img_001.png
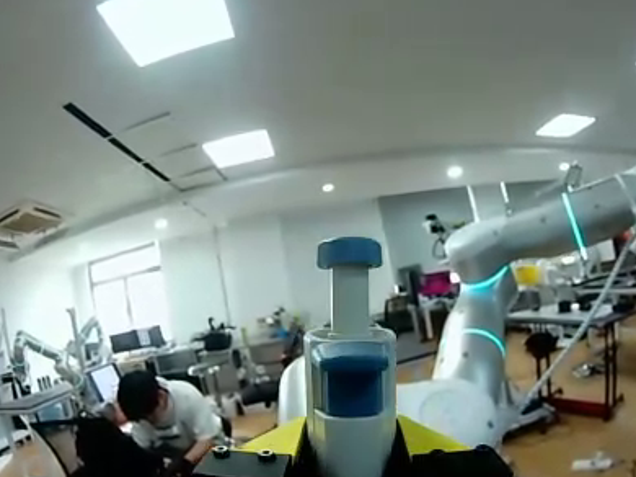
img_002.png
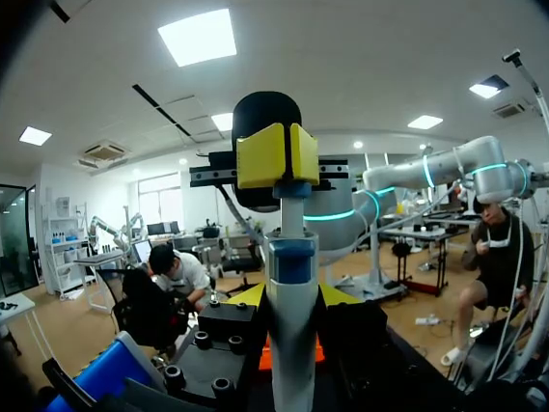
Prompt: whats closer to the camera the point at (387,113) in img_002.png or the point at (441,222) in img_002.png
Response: point at (441,222) in img_002.png

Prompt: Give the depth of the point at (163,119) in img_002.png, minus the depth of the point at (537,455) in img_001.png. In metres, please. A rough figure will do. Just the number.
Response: 1.1

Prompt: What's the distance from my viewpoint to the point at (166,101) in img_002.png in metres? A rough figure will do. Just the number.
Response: 2.1

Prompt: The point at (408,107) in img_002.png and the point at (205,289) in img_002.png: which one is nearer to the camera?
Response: point at (205,289) in img_002.png

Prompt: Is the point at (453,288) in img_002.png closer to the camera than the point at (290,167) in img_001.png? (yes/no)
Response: yes

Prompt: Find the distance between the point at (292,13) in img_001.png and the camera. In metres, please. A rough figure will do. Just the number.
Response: 1.6

